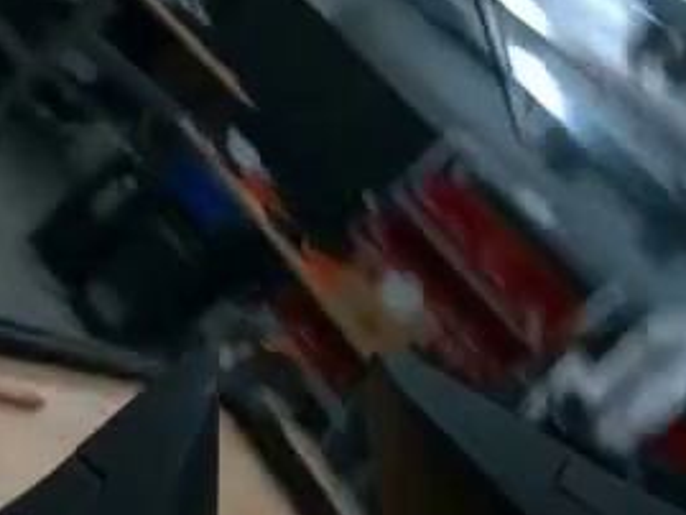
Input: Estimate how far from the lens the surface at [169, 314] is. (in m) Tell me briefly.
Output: 3.05 m, roughly.
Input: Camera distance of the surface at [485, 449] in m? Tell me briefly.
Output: I'd say 0.08 m.
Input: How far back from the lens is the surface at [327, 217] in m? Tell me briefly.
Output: Maybe 4.36 m.
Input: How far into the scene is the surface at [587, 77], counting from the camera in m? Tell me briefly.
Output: Looks like 4.66 m.
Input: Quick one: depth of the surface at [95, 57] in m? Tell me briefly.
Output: Roughly 3.67 m from the viewpoint.
